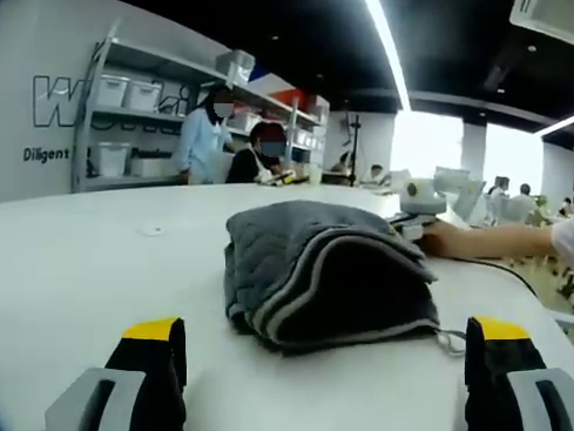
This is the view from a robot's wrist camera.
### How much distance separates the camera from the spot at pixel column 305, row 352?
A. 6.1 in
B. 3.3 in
A. 6.1 in

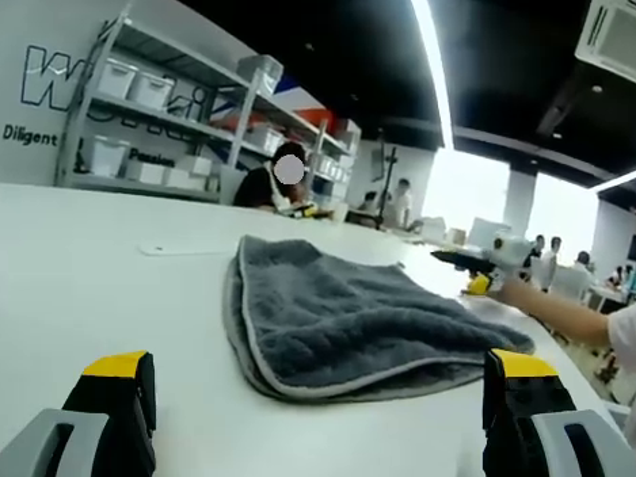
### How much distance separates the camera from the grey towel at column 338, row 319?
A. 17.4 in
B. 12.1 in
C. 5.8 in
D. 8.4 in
D. 8.4 in

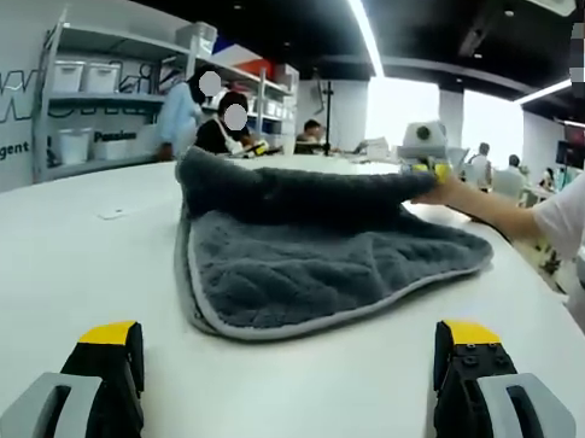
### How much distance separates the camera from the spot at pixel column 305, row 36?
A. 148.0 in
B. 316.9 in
A. 148.0 in

